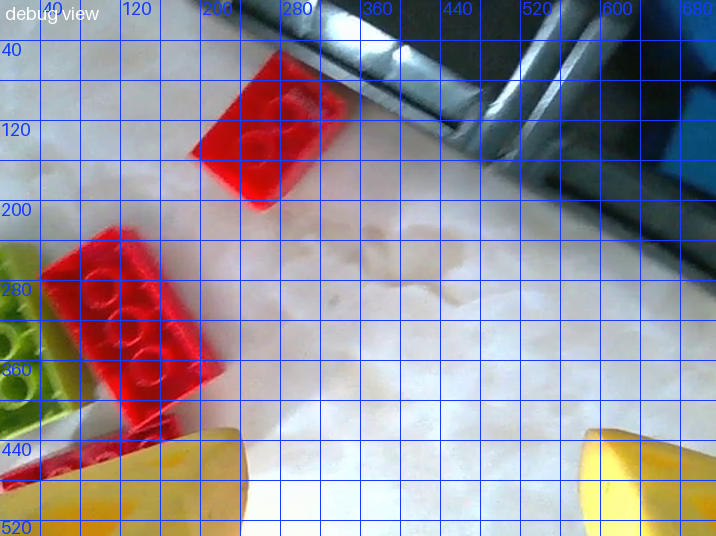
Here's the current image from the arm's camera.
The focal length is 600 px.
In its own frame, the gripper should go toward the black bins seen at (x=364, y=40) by 15 mm to the left and 46 mm up.
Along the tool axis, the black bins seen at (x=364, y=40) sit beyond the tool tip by 131 mm.
